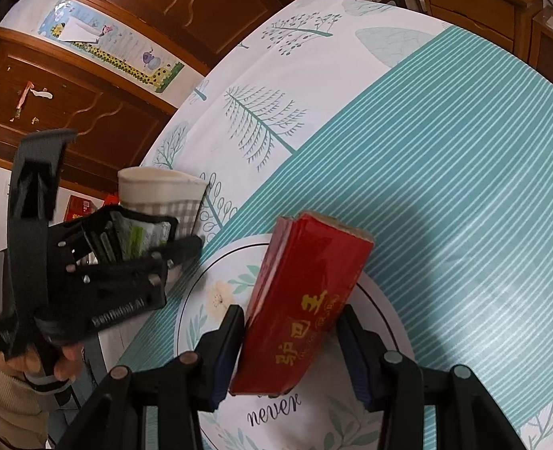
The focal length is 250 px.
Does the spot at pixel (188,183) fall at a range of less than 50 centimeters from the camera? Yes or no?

Yes

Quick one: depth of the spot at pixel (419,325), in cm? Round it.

10 centimeters

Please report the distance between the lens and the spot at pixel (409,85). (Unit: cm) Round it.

13 centimeters

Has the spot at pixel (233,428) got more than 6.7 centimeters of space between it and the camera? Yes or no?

Yes

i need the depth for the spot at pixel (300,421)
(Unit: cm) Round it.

12 centimeters

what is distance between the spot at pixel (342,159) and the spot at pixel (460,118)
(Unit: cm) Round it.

8 centimeters

